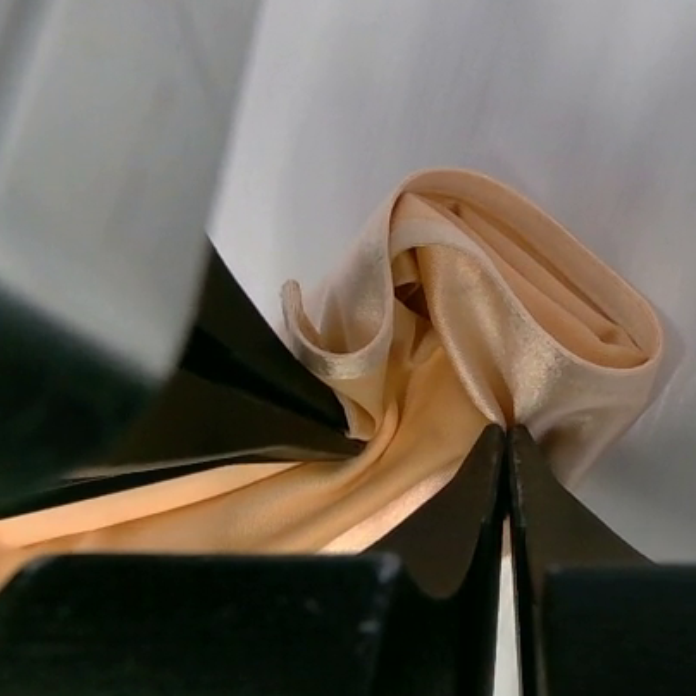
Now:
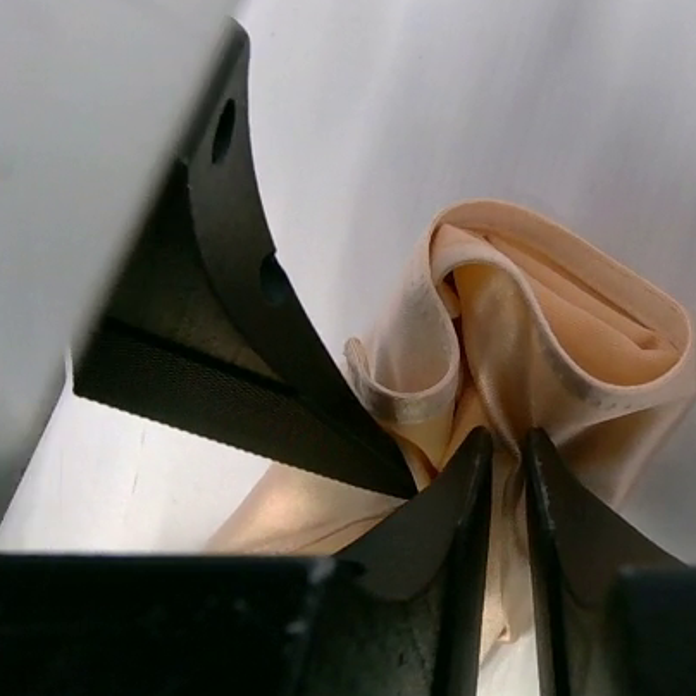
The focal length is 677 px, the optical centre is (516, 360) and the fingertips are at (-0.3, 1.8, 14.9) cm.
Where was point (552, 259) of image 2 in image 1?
[523, 238]
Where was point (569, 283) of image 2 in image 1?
[539, 266]
